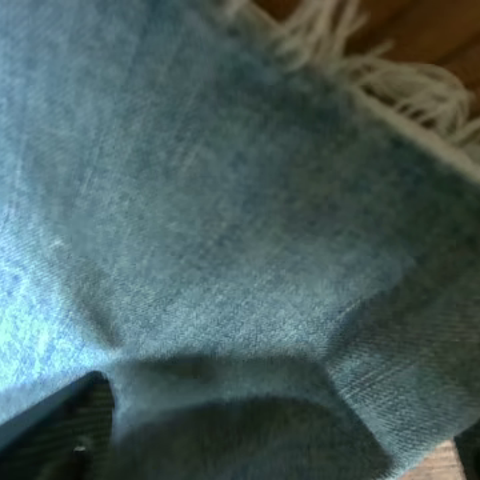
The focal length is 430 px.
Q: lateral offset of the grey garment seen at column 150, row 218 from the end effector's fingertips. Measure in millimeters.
24mm to the left
